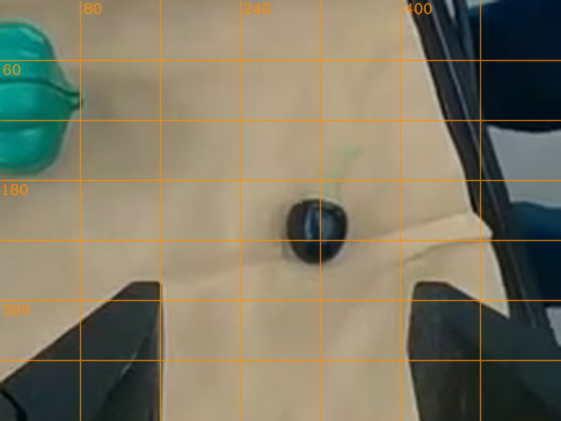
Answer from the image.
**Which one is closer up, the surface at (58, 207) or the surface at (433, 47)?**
Comparing how far the surface at (58, 207) and the surface at (433, 47) are from the camera, the nearer is the surface at (58, 207).

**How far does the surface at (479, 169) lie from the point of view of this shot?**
The range from the camera to the surface at (479, 169) is 377 mm.

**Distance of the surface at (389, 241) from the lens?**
As far as I can tell, the surface at (389, 241) is 348 mm from the camera.

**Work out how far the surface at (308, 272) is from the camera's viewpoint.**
From the viewpoint of this photo, the surface at (308, 272) is 329 mm away.

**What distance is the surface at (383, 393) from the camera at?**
The distance between the lens and the surface at (383, 393) is 334 mm.

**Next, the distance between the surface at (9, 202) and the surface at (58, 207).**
From the surface at (9, 202) to the surface at (58, 207) it is 17 mm.

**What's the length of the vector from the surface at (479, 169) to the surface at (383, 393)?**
The 3D distance between the surface at (479, 169) and the surface at (383, 393) comes to 110 mm.

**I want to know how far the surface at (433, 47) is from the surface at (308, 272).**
The surface at (308, 272) lies at a distance from the surface at (433, 47) of about 123 mm.

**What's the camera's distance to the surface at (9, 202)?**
The depth of the surface at (9, 202) is 281 mm.

